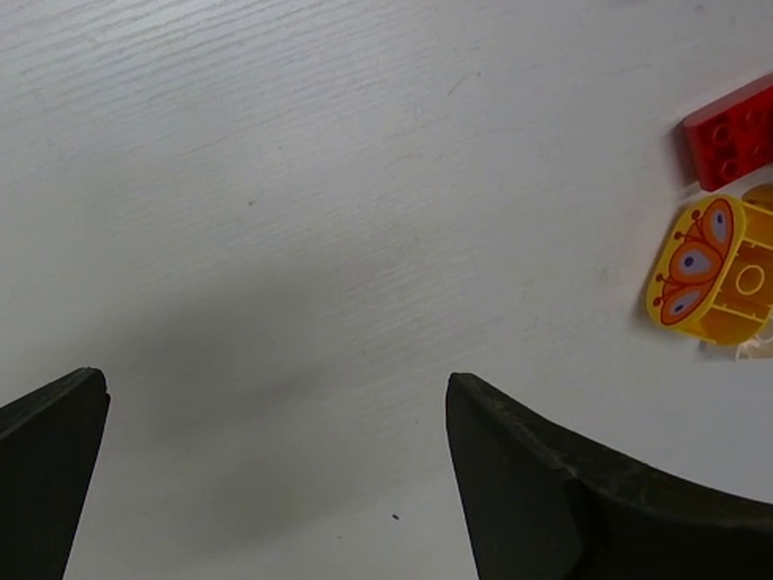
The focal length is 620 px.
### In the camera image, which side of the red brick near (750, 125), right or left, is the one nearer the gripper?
left

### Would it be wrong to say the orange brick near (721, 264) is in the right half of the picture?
no

